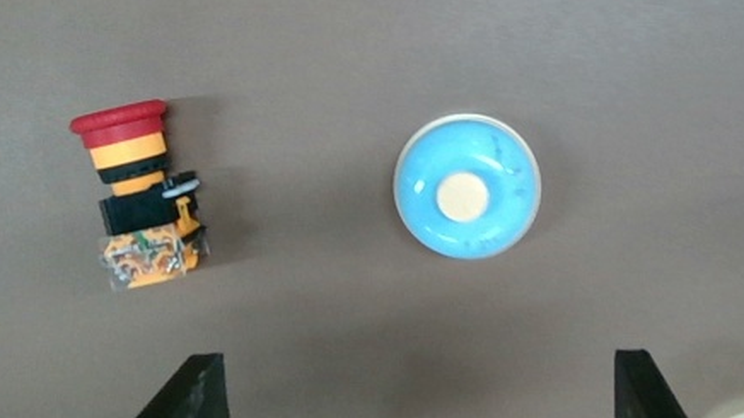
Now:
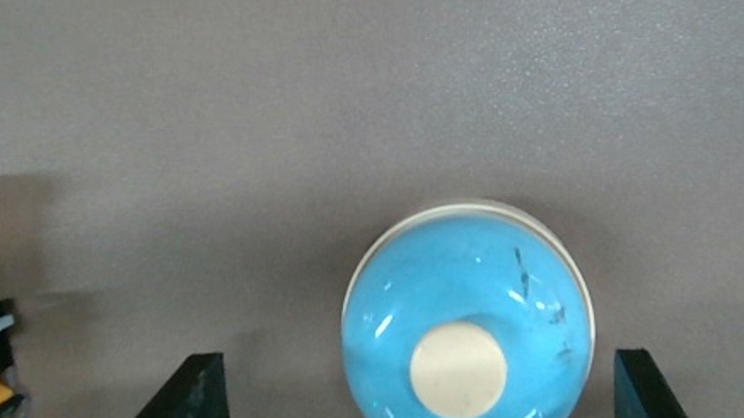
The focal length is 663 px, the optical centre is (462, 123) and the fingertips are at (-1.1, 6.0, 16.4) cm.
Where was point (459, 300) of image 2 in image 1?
[462, 162]
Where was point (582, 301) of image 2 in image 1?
[532, 166]
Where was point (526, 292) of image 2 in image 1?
[498, 158]
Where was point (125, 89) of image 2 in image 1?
[260, 45]
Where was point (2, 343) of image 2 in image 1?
[194, 195]
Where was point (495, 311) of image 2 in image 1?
[482, 168]
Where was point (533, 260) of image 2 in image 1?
[503, 142]
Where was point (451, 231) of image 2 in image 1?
[457, 126]
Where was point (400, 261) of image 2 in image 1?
[428, 144]
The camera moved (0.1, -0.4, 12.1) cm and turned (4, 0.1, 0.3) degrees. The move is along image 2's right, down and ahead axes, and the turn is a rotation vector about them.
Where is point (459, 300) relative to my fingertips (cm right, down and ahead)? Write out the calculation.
In image 1: (462, 162)
Lens distortion: small
With the camera's turn undone = (462, 162) rotated by (-4, -0.1, -0.3) degrees = (461, 209)
Disparity in y = 209 − 300 = -91 px
Pixels from centre = 209 − 123 = 86 px
Depth = (focal length × move down − pixels from centre × move ahead) ÷ disparity = (663 × (-0.4) − 86 × 12.1) ÷ (-91) = (-265.2 − 1040.6) ÷ (-91) = -1305.8 ÷ (-91) = 14.3 cm
Right of the camera = (x − centre x) × depth ÷ focal length = (459 − 462) × 14.3 ÷ 663 = -0.1 cm
Down from the camera = (y − centre y) × depth ÷ focal length = (300 − 123) × 14.3 ÷ 663 = 3.8 cm
Offset = (right, down, depth) − fingertips = (-0.1, 3.8, 14.3) − (-1.1, 6.0, 16.4) = (1.0, -2.2, -2.1) cm
Between the fingers? no
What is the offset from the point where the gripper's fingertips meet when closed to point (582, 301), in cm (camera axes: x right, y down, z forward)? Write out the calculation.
In image 1: (532, 166)
Lens distortion: small
With the camera's turn undone = (532, 166) rotated by (-4, -0.1, -0.3) degrees = (532, 212)
Disparity in y = 212 − 301 = -89 px
Pixels from centre = 212 − 123 = 89 px
Depth = (focal length × move down − pixels from centre × move ahead) ÷ disparity = (663 × (-0.4) − 89 × 12.1) ÷ (-89) = (-265.2 − 1076.9) ÷ (-89) = -1342.1 ÷ (-89) = 15.1 cm
Right of the camera = (x − centre x) × depth ÷ focal length = (582 − 462) × 15.1 ÷ 663 = 2.7 cm
Down from the camera = (y − centre y) × depth ÷ focal length = (301 − 123) × 15.1 ÷ 663 = 4.1 cm
Offset = (right, down, depth) − fingertips = (2.7, 4.1, 15.1) − (-1.1, 6.0, 16.4) = (3.8, -1.9, -1.3) cm
Between the fingers? no
